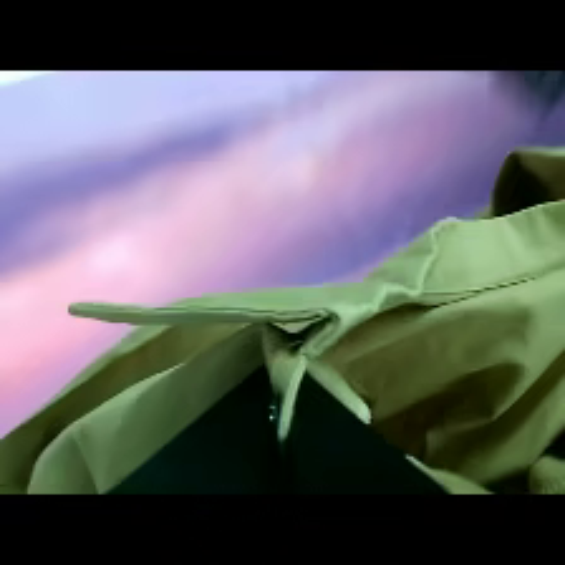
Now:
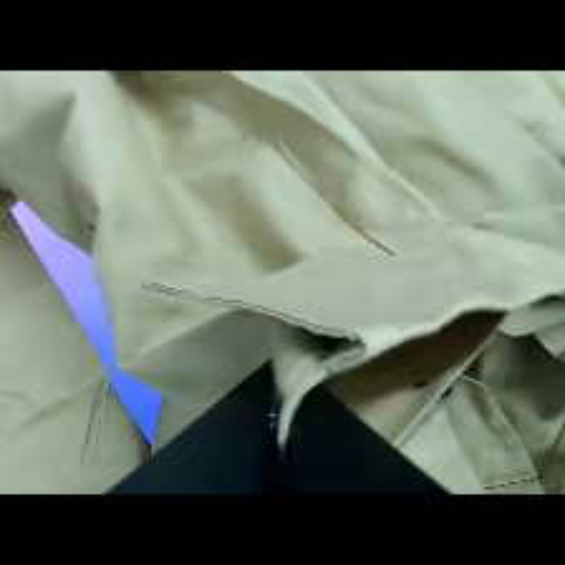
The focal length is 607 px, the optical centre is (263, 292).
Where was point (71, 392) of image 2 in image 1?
out of view
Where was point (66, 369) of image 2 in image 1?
out of view
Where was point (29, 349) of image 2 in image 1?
out of view
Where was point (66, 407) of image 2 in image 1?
out of view
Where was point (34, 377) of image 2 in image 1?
out of view
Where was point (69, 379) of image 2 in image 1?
out of view
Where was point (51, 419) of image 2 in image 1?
out of view
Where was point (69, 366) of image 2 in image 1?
out of view
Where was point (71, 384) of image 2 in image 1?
out of view
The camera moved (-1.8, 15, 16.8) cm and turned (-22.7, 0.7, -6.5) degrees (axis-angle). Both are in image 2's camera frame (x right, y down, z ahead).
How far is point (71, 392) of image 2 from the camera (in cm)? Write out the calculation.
Match in image 1: out of view, so can't triangulate
Depth by eye ≈ 35.1 cm
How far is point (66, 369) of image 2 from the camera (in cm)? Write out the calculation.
Match in image 1: out of view, so can't triangulate
Depth by eye ≈ 35.2 cm
